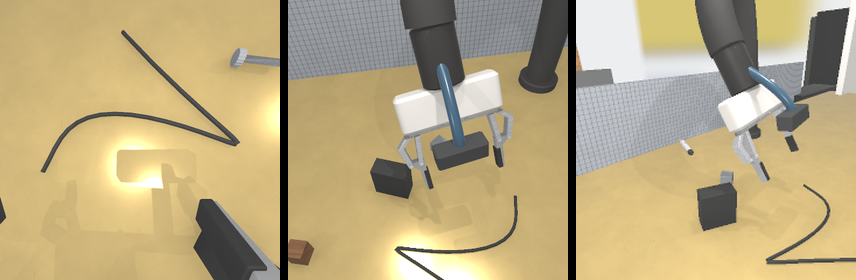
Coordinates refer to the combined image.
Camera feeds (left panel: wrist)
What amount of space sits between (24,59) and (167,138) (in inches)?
8.85

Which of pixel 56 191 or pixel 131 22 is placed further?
pixel 131 22

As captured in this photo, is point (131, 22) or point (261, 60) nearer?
point (261, 60)

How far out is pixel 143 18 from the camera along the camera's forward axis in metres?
0.203

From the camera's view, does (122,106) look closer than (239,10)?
Yes

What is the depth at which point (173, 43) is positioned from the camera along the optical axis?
0.197 metres

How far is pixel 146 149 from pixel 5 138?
182 mm

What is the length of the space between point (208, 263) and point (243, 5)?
0.975ft

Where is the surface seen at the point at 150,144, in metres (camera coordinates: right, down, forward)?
(0.011, 0.005, 0.175)

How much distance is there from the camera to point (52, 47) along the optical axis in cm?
19.7

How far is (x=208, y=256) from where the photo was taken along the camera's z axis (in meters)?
0.132

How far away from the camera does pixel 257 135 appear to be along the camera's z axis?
17.7 centimetres

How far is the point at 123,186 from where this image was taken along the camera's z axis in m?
0.167

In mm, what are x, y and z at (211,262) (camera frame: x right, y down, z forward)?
(57, 99, 126)

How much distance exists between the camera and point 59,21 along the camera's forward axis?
20.4 cm

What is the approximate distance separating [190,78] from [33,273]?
0.944 feet

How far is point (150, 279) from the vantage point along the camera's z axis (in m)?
0.152
